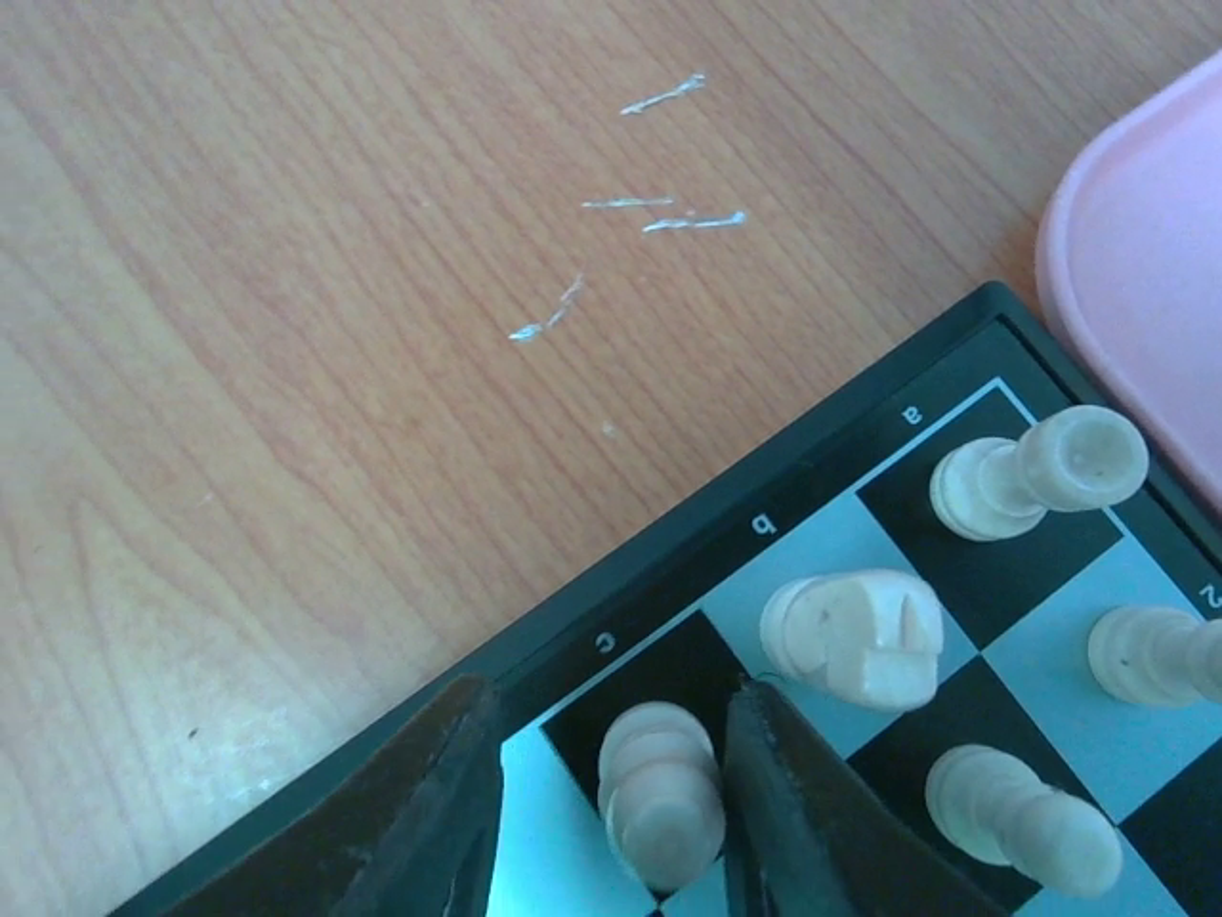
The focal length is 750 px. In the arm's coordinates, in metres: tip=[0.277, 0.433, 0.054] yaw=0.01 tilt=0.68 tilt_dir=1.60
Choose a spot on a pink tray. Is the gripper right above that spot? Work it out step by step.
Pink tray: pixel (1131, 234)
Spot straight below the gripper: (620, 718)
Gap right in the image ~ 0.100 m
Gap up in the image ~ 0.089 m
Image right, in the arm's axes = (cos(yaw), sin(yaw)) = (cos(0.01), sin(0.01)) = (1.000, 0.010)
Image up, in the arm's axes = (-sin(yaw), cos(yaw)) = (-0.010, 1.000)
Move = gap right * image right + gap up * image up = 0.100 * (1.000, 0.010) + 0.089 * (-0.010, 1.000) = (0.099, 0.090) m
Goal = tip + move = (0.277, 0.433) + (0.099, 0.090) = (0.376, 0.523) m
Length of the move = sqrt(0.099**2 + 0.090**2) = 0.134 m
Lined up (within 0.02 m)? 0.134 >= 0.02, so no
